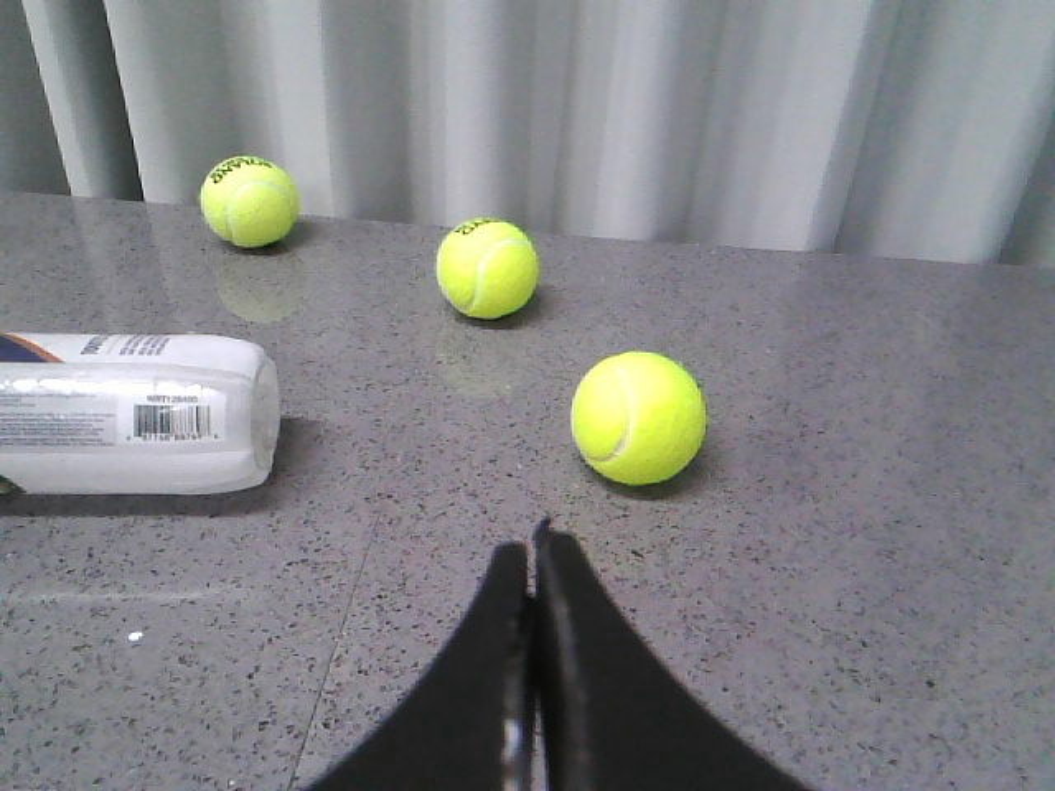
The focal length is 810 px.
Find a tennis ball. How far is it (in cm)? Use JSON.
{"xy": [638, 407], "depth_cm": 37.8}
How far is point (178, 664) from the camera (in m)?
0.313
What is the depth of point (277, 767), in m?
0.281
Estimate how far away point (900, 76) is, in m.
0.628
